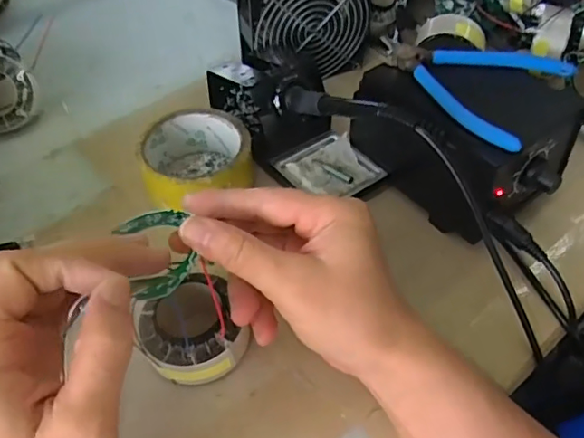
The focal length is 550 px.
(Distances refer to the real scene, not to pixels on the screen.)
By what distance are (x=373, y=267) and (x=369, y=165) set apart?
0.18m

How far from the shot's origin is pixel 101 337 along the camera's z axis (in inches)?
8.97

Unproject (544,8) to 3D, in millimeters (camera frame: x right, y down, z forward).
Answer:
(245, -204, 519)

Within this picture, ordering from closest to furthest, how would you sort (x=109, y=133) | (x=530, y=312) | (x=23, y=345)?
(x=23, y=345)
(x=530, y=312)
(x=109, y=133)

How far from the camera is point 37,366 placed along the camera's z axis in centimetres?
24.1

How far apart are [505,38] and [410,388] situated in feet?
1.46

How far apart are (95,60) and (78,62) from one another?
1.8 centimetres

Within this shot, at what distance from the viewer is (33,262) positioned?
239 mm

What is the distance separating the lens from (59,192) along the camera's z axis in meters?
0.46

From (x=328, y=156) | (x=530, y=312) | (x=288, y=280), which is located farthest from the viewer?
(x=328, y=156)

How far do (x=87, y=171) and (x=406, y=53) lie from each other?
283mm

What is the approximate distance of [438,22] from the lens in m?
0.52

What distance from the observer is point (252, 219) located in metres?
0.31

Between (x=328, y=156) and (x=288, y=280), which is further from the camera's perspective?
(x=328, y=156)

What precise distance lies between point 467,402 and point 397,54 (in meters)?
0.26

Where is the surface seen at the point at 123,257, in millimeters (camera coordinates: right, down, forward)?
(-82, 19, 274)

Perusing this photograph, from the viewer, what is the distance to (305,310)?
281 mm

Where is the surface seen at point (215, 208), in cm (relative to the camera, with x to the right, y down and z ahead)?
(-4.3, -0.6, 31.3)

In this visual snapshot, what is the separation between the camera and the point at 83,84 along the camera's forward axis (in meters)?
0.58

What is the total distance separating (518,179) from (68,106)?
1.367 ft

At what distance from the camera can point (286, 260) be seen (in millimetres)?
282

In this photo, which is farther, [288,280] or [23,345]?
[288,280]

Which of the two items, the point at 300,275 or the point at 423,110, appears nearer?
the point at 300,275
